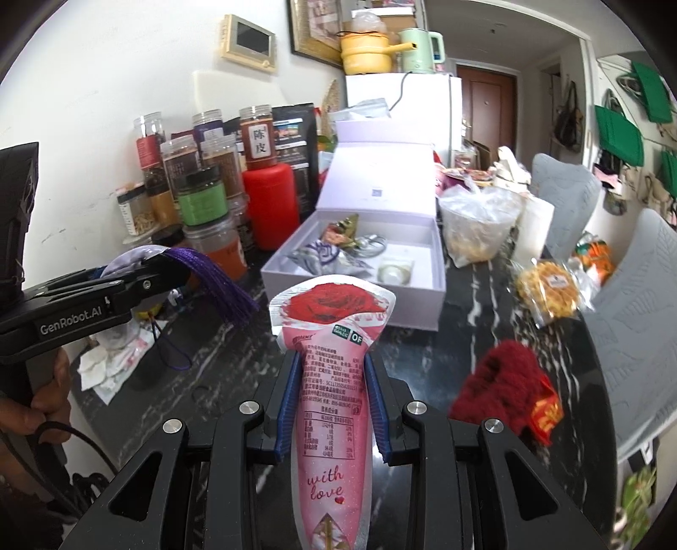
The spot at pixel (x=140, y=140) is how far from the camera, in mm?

Roughly 311mm from the viewpoint.

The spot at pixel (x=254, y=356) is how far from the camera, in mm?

Roughly 281mm from the viewpoint.

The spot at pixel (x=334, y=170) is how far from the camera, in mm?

Roughly 518mm from the viewpoint.

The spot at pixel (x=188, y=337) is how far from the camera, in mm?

Roughly 309mm from the viewpoint.

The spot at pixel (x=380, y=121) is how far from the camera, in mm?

Roughly 495mm from the viewpoint.

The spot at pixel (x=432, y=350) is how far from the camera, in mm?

Roughly 270mm from the viewpoint.

